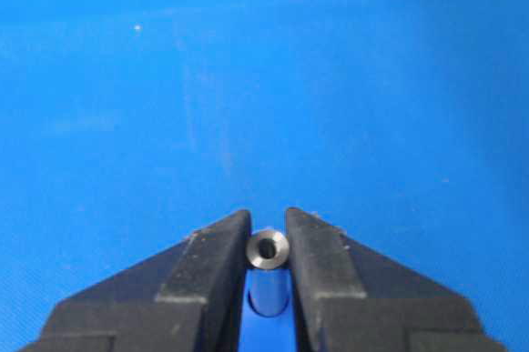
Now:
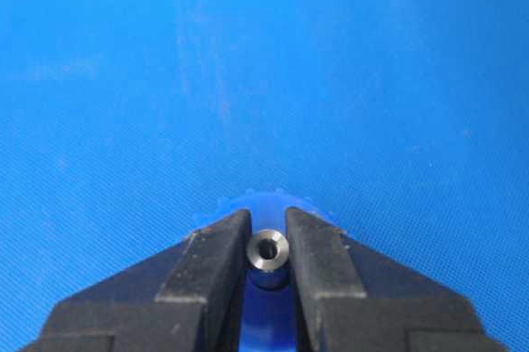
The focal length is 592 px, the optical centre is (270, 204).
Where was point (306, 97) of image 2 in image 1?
[303, 151]
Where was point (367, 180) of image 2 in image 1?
[359, 229]
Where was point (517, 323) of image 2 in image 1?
out of view
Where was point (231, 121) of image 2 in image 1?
[233, 174]
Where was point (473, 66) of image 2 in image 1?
[458, 122]
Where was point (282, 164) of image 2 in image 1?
[280, 214]
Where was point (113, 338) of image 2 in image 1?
on the gripper
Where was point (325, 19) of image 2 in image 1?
[321, 78]
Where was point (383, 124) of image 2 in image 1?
[375, 176]
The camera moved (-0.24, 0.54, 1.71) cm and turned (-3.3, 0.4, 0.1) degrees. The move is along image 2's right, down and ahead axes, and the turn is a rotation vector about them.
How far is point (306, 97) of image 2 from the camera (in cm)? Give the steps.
In image 1: (303, 151)
Lens distortion: small
With the camera's turn undone = (303, 151) rotated by (3.3, -0.4, -0.1) degrees = (299, 116)
Shift in y = 116 - 97 = 19 px
Pixels from centre = 116 - 204 = -88 px
Depth = (focal length * move down - pixels from centre * move ahead) / shift = (592 * 0.54 - (-88) * 1.71) / 19 = (319.68 - (-150.48)) / 19 = 470.16 / 19 = 24.7 cm
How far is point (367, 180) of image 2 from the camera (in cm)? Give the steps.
In image 1: (359, 229)
Lens distortion: small
With the camera's turn undone = (359, 229) rotated by (3.3, -0.4, -0.1) degrees = (355, 195)
Shift in y = 195 - 180 = 15 px
Pixels from centre = 195 - 204 = -9 px
Depth = (focal length * move down - pixels from centre * move ahead) / shift = (592 * 0.54 - (-9) * 1.71) / 15 = (319.68 - (-15.39)) / 15 = 335.07 / 15 = 22.3 cm
